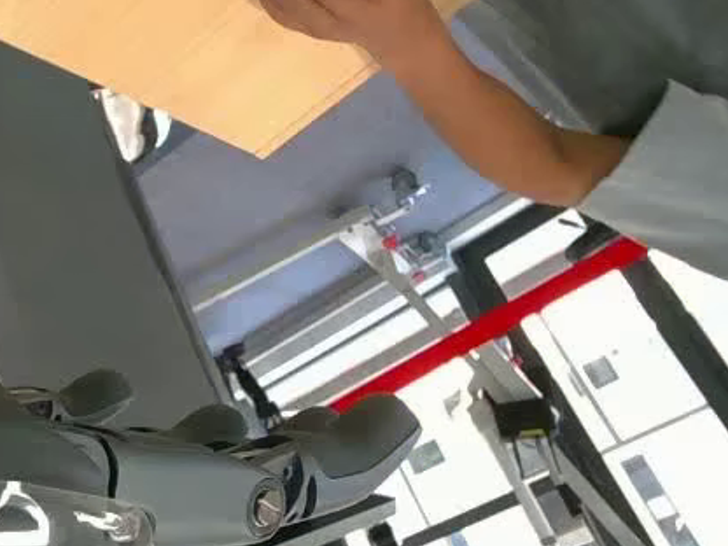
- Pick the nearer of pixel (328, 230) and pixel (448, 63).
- Pixel (448, 63)
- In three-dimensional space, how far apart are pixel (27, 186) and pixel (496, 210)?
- 2.54m
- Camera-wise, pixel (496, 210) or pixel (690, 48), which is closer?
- Pixel (690, 48)
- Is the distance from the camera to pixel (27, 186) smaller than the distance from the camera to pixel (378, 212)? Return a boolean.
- True
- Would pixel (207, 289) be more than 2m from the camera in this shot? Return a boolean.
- True
